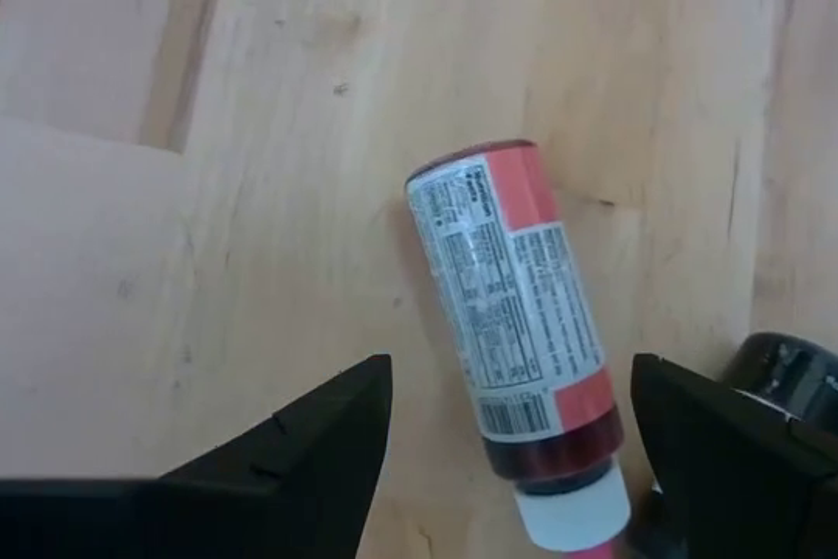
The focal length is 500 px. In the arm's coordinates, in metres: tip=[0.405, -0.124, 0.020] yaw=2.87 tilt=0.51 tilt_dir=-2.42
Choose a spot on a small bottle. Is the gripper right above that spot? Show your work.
Small bottle: pixel (511, 336)
Where the gripper would land: (512, 371)
Offset right in the image ≈ 0.000 m
Offset up in the image ≈ 0.007 m
Image right, in the arm's axes = (cos(yaw), sin(yaw)) = (cos(2.87), sin(2.87)) = (-0.963, 0.268)
Image up, in the arm's axes = (-sin(yaw), cos(yaw)) = (-0.268, -0.963)
Move = offset right × image right + offset up × image up = 0.000 × (-0.963, 0.268) + 0.007 × (-0.268, -0.963) = (-0.002, -0.007) m
Target = tip + move = (0.405, -0.124) + (-0.002, -0.007) = (0.403, -0.131) m
Length of the move = √((-0.002)² + (-0.007)²) = 0.007 m
Lined up (within 0.02 m)? 0.007 < 0.02, so yes
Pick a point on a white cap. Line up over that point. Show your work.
White cap: pixel (573, 514)
Where the gripper would land: (512, 371)
Offset right in the image ≈ 0.016 m
Offset up in the image ≈ -0.034 m
Image right, in the arm's axes = (cos(yaw), sin(yaw)) = (cos(2.87), sin(2.87)) = (-0.963, 0.268)
Image up, in the arm's axes = (-sin(yaw), cos(yaw)) = (-0.268, -0.963)
Move = offset right × image right + offset up × image up = 0.016 × (-0.963, 0.268) + (-0.034) × (-0.268, -0.963) = (-0.006, 0.037) m
Target = tip + move = (0.405, -0.124) + (-0.006, 0.037) = (0.399, -0.087) m
Length of the move = √((-0.006)² + 0.037²) = 0.037 m
Lined up before the move (within 0.02 m)? 0.037 ≥ 0.02, so no
